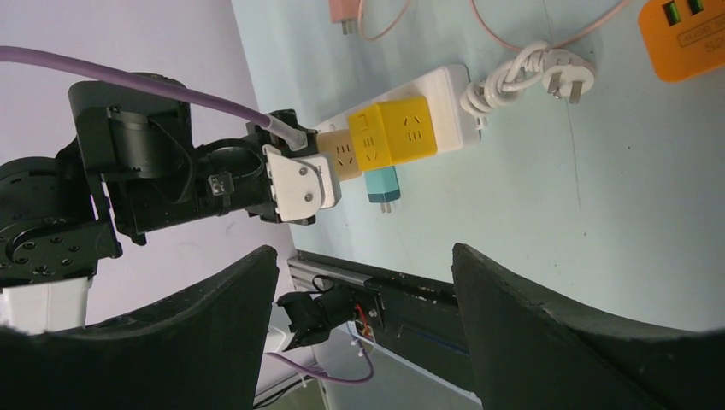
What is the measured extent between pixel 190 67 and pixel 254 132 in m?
0.625

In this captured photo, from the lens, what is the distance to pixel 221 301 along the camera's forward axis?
0.088 meters

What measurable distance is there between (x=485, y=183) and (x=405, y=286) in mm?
236

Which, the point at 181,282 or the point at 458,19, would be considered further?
the point at 181,282

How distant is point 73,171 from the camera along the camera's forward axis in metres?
0.263

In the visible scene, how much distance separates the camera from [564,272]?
320 mm

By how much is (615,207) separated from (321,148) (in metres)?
0.281

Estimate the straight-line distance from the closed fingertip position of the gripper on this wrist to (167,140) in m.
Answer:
0.186

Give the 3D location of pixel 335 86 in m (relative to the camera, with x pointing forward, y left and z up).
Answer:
(0.543, 0.044, 0.177)

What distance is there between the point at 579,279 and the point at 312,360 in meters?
0.787

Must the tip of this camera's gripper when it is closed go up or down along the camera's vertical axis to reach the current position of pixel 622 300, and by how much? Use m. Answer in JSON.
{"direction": "down", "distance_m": 0.057}

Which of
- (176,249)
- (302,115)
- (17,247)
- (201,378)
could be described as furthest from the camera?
(176,249)

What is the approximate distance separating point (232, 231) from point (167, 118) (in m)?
0.657

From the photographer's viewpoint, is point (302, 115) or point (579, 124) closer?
point (579, 124)

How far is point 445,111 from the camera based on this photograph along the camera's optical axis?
1.127 ft

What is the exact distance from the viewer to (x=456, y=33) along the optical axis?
346 mm

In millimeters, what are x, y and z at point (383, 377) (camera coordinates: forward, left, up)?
(669, -33, -313)

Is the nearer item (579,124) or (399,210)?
(579,124)

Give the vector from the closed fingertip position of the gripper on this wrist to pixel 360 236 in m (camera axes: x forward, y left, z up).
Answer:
(0.453, 0.008, -0.031)

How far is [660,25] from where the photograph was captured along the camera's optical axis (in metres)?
0.200

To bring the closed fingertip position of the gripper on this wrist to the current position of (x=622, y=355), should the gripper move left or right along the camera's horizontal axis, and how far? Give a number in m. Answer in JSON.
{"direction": "right", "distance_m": 0.036}

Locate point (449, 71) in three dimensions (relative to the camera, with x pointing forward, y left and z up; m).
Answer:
(0.332, -0.076, 0.123)

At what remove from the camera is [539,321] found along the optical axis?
7.5 cm

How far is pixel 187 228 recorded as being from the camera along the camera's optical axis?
816mm

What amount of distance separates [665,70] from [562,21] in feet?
0.302

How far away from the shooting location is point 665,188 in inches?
9.58

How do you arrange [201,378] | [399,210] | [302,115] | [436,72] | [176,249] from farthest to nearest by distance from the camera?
[176,249], [302,115], [399,210], [436,72], [201,378]
